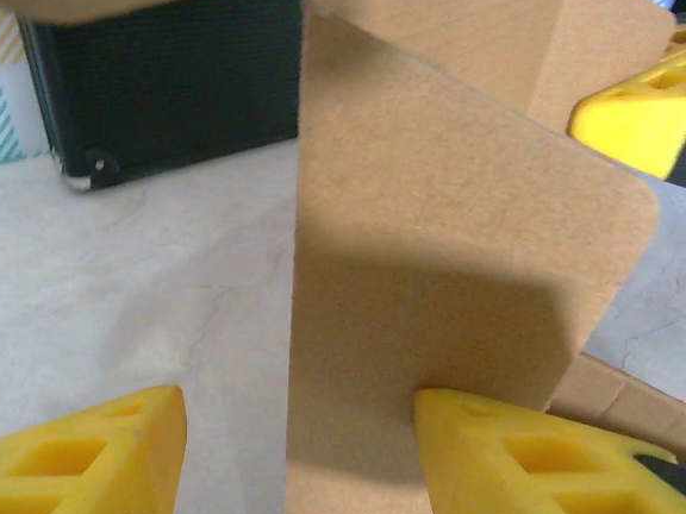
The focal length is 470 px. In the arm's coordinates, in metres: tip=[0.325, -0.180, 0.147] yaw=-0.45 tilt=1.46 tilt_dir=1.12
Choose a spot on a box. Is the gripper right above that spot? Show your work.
Box: at (469, 240)
Going straight down, the gripper lands at: (302, 412)
Gap right in the image ≈ 0.023 m
Gap up in the image ≈ 0.001 m
Image right, in the arm's axes = (cos(yaw), sin(yaw)) = (cos(-0.45), sin(-0.45)) = (0.900, -0.435)
Image up, in the arm's axes = (-sin(yaw), cos(yaw)) = (0.435, 0.900)
Move = gap right * image right + gap up * image up = 0.023 * (0.900, -0.435) + 0.001 * (0.435, 0.900) = (0.021, -0.009) m
Goal = tip + move = (0.325, -0.180) + (0.021, -0.009) = (0.346, -0.189) m
Distance to move = sqrt(0.021^2 + (-0.009)^2) = 0.023 m
Lined up (within 0.02 m)? 0.023 >= 0.02, so no
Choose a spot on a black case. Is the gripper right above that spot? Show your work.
Black case: at (189, 80)
Going straight down, the gripper lands at: (302, 412)
Gap right in the image ≈ -0.091 m
Gap up in the image ≈ 0.340 m
Image right, in the arm's axes = (cos(yaw), sin(yaw)) = (cos(-0.45), sin(-0.45)) = (0.900, -0.435)
Image up, in the arm's axes = (-sin(yaw), cos(yaw)) = (0.435, 0.900)
Move = gap right * image right + gap up * image up = -0.091 * (0.900, -0.435) + 0.340 * (0.435, 0.900) = (0.066, 0.346) m
Goal = tip + move = (0.325, -0.180) + (0.066, 0.346) = (0.391, 0.166) m
Distance to move = sqrt(0.066^2 + 0.346^2) = 0.352 m
Lined up (within 0.02 m)? 0.352 >= 0.02, so no
